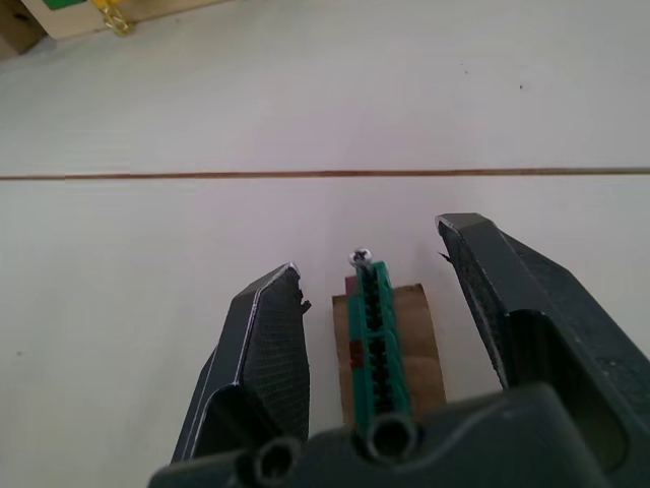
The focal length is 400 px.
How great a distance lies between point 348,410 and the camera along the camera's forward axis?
0.098m

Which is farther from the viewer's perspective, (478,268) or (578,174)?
(578,174)

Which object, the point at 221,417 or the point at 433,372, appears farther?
the point at 433,372

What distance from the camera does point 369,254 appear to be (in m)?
0.109

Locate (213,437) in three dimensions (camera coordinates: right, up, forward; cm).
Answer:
(-1.8, -3.1, 6.2)

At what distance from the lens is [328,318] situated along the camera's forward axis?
11.4 centimetres

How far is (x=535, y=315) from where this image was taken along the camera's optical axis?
0.061 m

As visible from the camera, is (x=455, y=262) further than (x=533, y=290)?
Yes

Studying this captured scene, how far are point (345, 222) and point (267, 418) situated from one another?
3.06 inches

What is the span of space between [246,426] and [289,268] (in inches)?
1.95

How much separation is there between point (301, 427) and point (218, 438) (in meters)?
0.021

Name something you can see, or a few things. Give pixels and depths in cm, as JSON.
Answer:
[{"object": "green strip", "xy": [370, 314], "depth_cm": 10.2}, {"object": "screw", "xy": [360, 257], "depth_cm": 10.8}]

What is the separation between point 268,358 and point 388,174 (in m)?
0.088

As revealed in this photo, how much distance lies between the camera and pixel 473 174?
0.445 ft

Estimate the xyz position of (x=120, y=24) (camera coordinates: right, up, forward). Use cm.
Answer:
(-17.6, 18.5, 33.6)

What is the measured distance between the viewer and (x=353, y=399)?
9.4 cm

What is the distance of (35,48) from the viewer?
382mm

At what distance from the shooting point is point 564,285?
0.065 meters
